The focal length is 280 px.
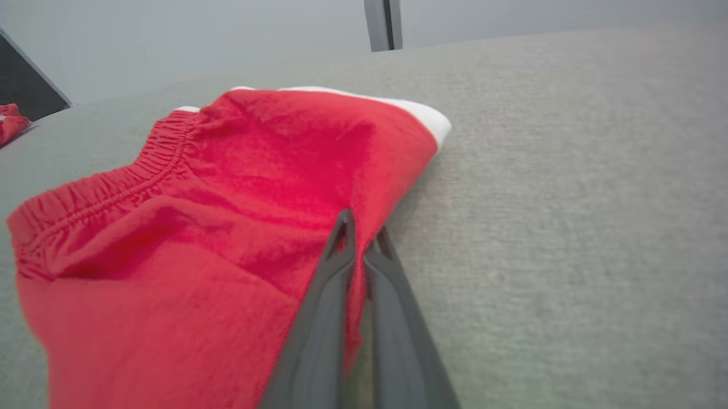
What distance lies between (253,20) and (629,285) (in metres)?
0.678

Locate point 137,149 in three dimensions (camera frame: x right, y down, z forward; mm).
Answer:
(-184, -43, 223)

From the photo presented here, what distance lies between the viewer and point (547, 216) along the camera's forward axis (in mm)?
115

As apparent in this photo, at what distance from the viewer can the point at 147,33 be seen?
1.983ft

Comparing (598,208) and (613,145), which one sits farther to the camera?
(613,145)

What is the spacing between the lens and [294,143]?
13.1 centimetres

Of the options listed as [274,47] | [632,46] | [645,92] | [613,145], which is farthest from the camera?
[274,47]

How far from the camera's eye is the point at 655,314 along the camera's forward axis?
85 millimetres

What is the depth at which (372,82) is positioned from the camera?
0.225m

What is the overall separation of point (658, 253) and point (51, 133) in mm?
549

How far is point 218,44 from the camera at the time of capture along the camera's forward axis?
1.961ft

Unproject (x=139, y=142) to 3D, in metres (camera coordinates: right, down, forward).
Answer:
(-0.191, -0.051, 0.234)

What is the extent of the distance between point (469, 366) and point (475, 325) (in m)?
0.013

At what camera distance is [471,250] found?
11.2 centimetres

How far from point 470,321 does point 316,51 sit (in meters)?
0.608

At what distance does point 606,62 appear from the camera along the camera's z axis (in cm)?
18.8

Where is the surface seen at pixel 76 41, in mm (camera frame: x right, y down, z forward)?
(-709, -399, 647)

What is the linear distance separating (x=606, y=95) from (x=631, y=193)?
8.4cm

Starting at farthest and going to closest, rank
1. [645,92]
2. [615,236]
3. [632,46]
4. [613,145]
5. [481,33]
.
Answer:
[481,33] > [632,46] > [645,92] > [613,145] > [615,236]

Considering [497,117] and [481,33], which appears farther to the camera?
[481,33]

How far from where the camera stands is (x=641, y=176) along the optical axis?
118 millimetres

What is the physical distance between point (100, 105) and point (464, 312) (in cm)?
49.4
